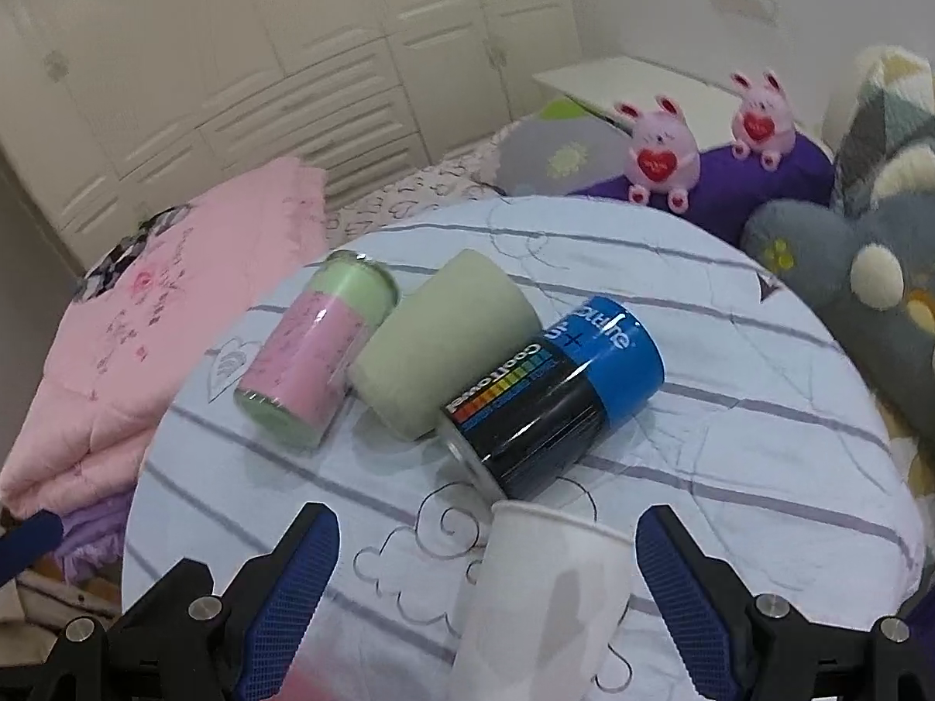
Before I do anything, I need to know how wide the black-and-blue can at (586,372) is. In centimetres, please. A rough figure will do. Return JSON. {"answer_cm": 6}
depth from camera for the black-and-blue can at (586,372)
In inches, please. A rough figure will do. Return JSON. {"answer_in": 9}
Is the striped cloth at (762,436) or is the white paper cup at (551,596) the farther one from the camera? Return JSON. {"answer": "striped cloth"}
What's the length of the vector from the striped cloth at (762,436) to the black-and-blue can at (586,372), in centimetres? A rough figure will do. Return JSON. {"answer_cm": 11}
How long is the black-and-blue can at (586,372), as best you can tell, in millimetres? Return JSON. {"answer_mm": 112}
